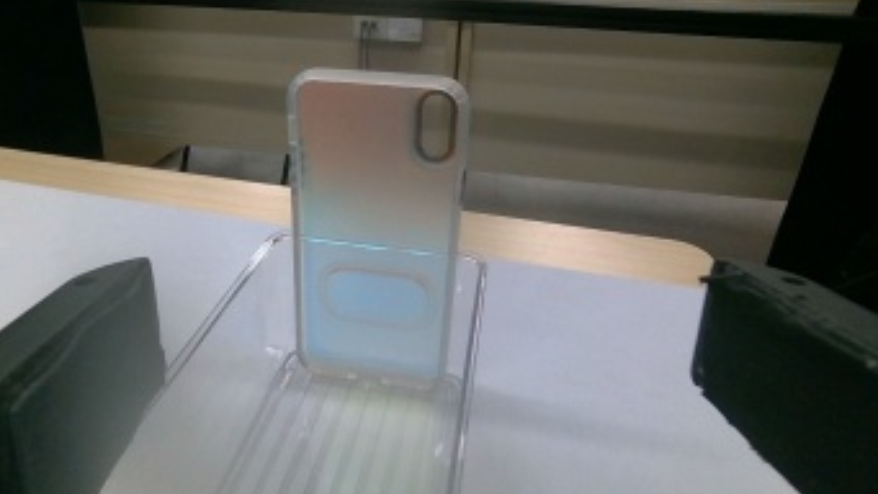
Width of the phone case located at (377, 122) please. Answer in inches.
Answer:
2.9
